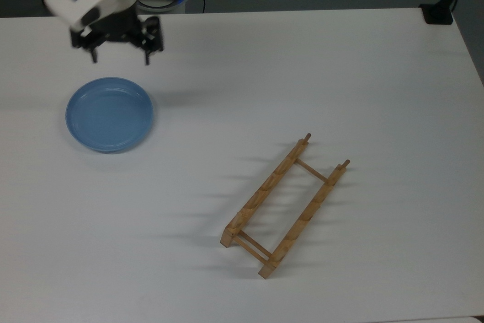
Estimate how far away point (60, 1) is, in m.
0.531
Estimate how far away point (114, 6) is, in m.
0.554
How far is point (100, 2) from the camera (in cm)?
53.2
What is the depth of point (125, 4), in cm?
56.1
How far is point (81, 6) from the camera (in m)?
0.527
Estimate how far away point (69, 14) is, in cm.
52.7
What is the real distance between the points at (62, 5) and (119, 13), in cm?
8.1
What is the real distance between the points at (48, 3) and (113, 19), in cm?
9.1
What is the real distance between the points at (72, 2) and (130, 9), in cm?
9.0
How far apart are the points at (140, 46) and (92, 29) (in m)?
0.081
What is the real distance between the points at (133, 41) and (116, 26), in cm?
6.4
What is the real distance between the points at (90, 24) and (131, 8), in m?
0.085
